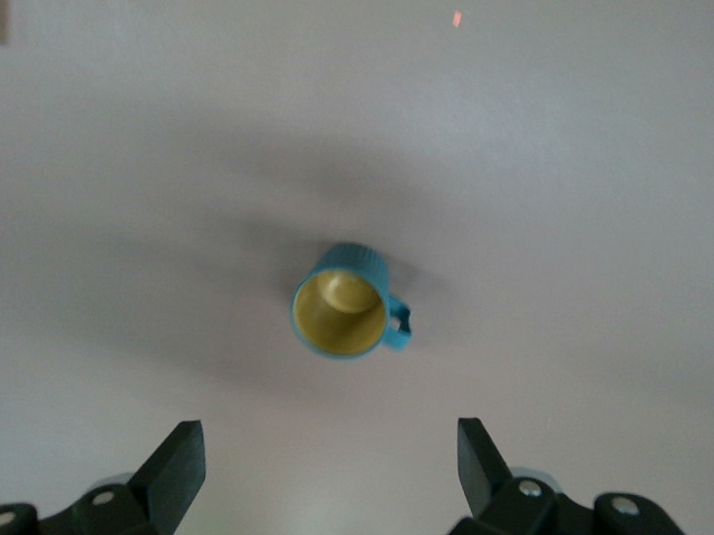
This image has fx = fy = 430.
Which sits closer to the camera, the point at <514, 168> or the point at <87, 439>, in this frame? The point at <514, 168>
Checking: how far is the point at <359, 476> from my camera right now in centimetres? Around 51.7 centimeters
How far apart are the point at <293, 244> and the point at <359, 476> in real space, point to point in centimetres? Around 29.2 centimeters
how far the point at <102, 297> from the point at <514, 168>
(in centimetres) Around 46.3 centimeters
